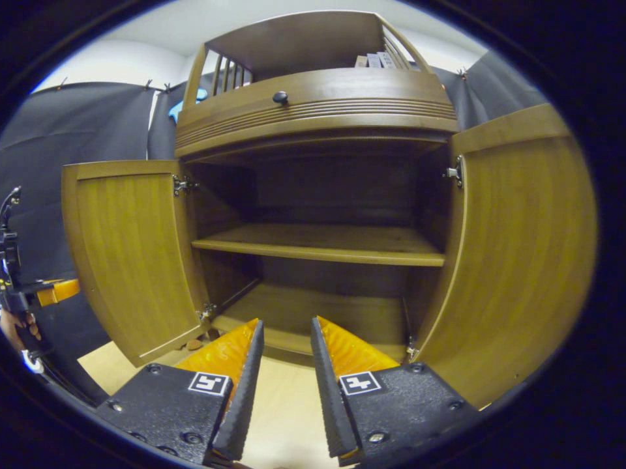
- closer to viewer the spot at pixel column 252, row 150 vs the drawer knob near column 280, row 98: the drawer knob near column 280, row 98
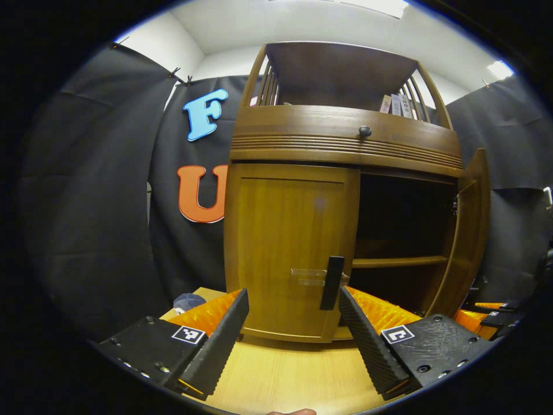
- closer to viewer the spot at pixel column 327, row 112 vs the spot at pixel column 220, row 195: the spot at pixel column 327, row 112
